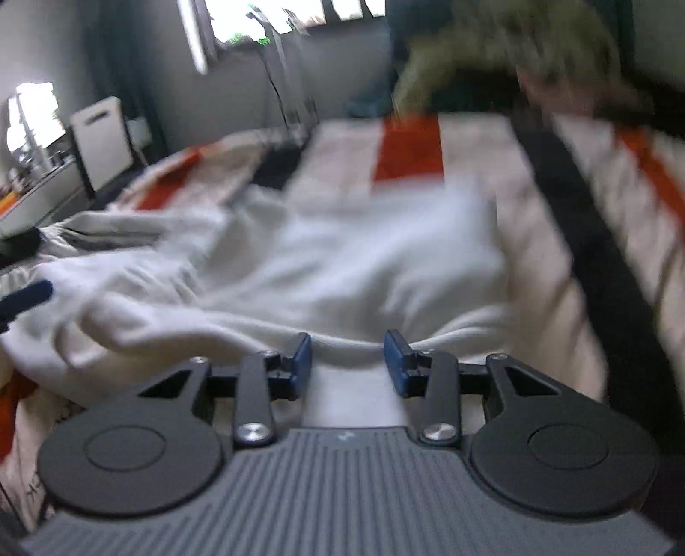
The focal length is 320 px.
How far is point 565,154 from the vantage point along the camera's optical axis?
369 mm

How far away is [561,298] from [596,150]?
33.8 cm

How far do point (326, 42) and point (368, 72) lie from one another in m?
0.27

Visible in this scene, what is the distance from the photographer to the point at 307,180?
0.43 metres

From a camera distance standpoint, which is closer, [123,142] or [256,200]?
[256,200]

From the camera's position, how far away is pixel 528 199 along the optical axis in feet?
1.05

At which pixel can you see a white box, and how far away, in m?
(101, 141), 1.001 m

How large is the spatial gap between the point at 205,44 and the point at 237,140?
151.2 centimetres

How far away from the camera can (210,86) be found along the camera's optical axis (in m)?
1.48

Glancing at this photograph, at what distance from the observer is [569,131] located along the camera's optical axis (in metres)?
0.41

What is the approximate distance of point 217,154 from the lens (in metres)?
0.52

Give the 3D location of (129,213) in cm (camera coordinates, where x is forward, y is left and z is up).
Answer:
(37.6, 31.4, 7.8)

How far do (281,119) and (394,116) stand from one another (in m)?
0.59

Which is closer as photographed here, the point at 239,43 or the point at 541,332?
the point at 541,332

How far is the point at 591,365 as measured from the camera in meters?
0.17

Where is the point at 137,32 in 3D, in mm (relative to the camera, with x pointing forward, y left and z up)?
(1198, 1276, 1426)

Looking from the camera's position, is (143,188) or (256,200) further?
(143,188)

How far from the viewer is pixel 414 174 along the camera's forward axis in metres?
0.40
